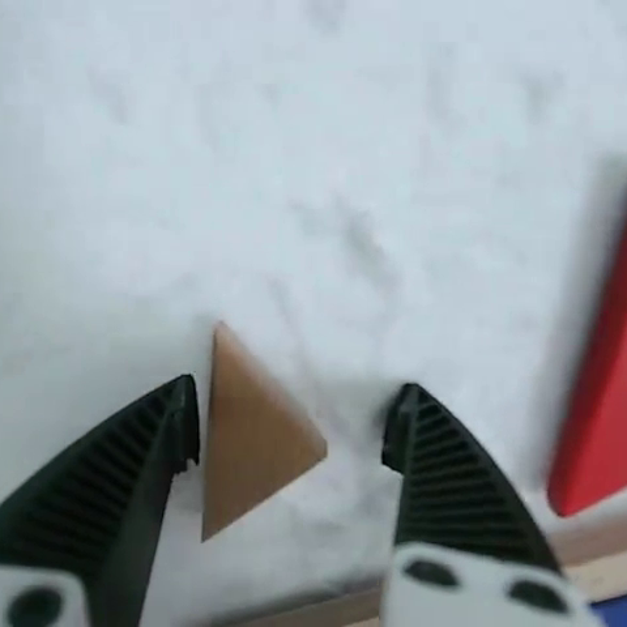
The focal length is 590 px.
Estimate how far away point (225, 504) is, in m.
0.14
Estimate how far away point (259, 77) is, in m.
0.11
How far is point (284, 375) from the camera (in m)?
0.13
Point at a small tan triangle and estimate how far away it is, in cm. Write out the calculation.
Location: (251, 438)
Opposite edges: (206, 431), (324, 439)
Apparent span = √((324 − 206)² + (439 − 431)²) = 118 px
Real span ≈ 2.7 cm
Depth = focal length × real span / apparent span = 590 × 2.7 / 118 = 13.5 cm
